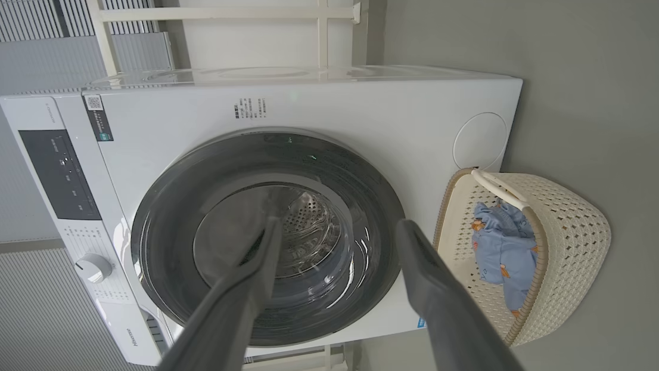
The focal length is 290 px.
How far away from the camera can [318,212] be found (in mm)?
549

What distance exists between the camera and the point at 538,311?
1.240ft

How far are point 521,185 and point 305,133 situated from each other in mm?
311

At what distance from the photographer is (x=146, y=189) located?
445 millimetres

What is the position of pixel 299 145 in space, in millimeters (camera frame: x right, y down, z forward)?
(-41, -55, 406)

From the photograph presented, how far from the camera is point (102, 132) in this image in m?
0.398

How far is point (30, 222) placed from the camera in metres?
1.143

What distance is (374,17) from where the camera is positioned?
98.7 cm

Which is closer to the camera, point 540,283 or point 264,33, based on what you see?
point 540,283

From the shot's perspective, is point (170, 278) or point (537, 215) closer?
point (537, 215)

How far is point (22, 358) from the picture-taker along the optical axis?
1.389 meters

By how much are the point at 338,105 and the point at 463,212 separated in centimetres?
30.4

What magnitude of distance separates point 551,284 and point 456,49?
0.537 metres

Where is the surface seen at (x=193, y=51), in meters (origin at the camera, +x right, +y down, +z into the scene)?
(-0.503, -0.495, 1.064)

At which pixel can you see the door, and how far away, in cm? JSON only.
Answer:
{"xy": [169, 252], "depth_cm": 47.2}

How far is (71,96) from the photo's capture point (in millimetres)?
374

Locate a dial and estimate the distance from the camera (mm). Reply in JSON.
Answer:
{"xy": [93, 268], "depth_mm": 481}

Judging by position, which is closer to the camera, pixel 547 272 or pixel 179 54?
pixel 547 272

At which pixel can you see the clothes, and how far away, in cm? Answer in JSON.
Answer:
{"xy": [503, 256], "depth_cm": 42.4}

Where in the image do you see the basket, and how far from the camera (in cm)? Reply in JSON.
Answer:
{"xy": [574, 245], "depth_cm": 34.6}

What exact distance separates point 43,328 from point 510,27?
6.922 ft
